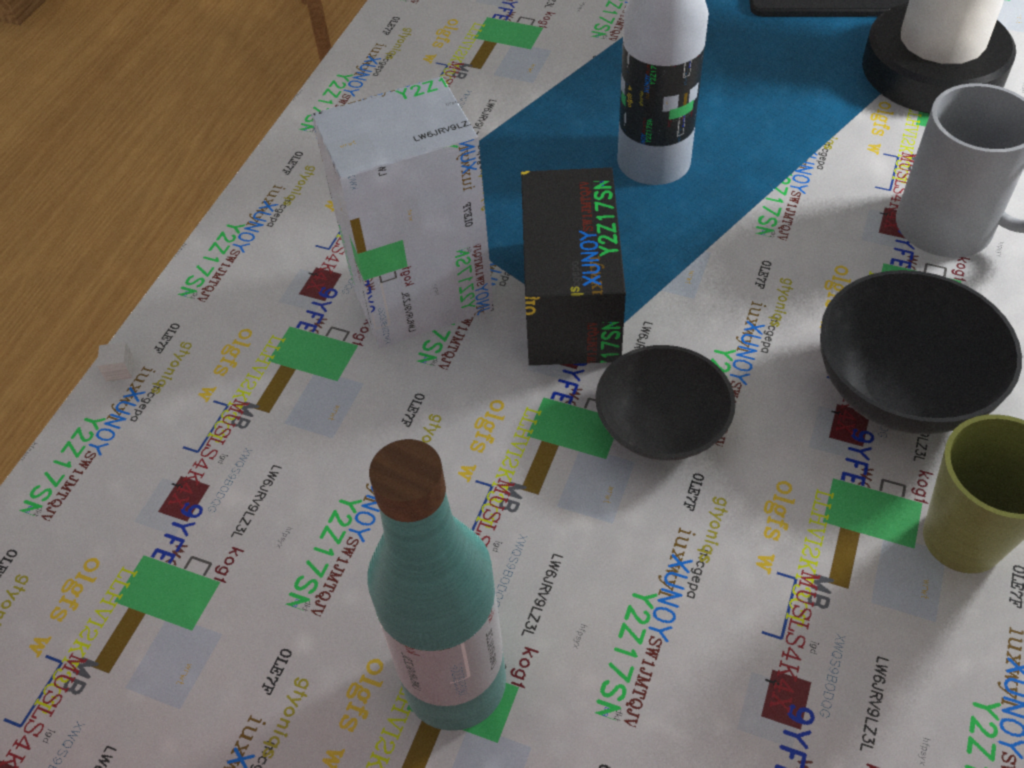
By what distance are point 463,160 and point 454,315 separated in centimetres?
14.2

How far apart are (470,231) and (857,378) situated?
28.3 centimetres

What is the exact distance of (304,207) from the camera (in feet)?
2.824

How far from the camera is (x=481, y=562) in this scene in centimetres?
49.8

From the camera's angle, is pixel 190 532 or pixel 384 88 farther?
pixel 384 88

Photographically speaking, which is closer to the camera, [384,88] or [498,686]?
[498,686]

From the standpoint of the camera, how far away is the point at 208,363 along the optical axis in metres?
0.769

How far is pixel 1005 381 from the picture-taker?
0.683 m

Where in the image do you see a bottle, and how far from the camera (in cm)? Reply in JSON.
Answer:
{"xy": [434, 592], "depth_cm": 47.9}

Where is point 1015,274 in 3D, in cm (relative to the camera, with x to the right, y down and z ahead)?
(37.2, -8.1, 78.5)

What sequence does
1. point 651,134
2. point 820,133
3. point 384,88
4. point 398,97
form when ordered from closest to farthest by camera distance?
point 398,97, point 651,134, point 820,133, point 384,88

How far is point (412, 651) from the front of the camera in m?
0.515

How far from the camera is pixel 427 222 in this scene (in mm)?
692

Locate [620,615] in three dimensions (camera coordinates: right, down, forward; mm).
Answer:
(65, 139, 639)

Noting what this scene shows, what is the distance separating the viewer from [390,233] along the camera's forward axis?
2.254 feet

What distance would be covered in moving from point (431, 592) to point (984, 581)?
36.2 cm

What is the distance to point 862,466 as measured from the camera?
693 millimetres

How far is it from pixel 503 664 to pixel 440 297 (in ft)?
0.894
